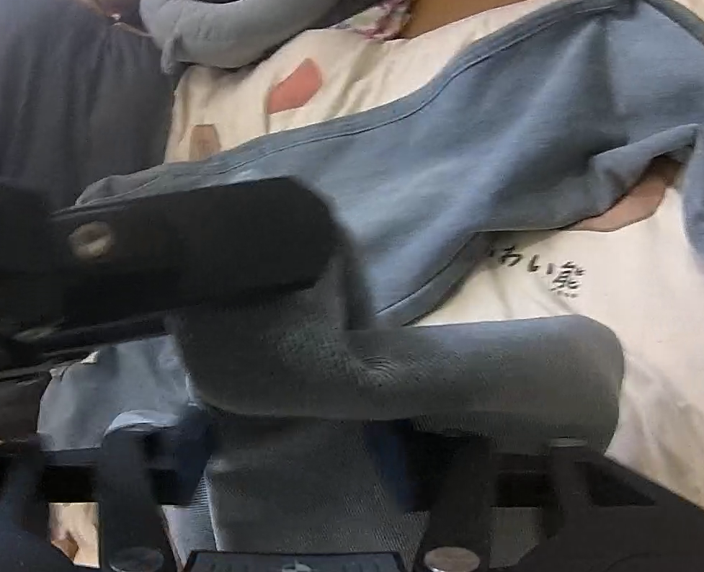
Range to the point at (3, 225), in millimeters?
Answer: Approx. 53 mm.
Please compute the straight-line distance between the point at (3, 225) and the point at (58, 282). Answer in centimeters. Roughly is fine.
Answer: Approx. 1 cm.
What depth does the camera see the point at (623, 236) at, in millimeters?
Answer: Approx. 334 mm.
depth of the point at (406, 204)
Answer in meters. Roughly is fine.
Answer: Approx. 0.45 m.
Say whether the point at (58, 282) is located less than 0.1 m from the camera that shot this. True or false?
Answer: True.
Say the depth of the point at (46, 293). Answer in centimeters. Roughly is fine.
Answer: Approx. 6 cm.
